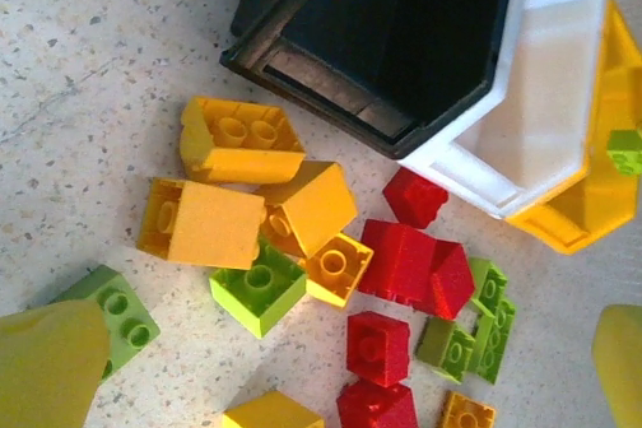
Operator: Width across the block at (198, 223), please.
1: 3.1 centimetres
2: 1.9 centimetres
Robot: 1: 3.1 centimetres
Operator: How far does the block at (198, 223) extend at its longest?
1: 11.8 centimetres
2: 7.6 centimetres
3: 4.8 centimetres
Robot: 3: 4.8 centimetres
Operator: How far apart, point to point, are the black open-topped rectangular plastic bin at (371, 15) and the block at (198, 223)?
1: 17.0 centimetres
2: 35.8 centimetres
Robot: 1: 17.0 centimetres
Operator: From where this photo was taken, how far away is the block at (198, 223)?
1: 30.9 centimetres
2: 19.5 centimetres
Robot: 2: 19.5 centimetres
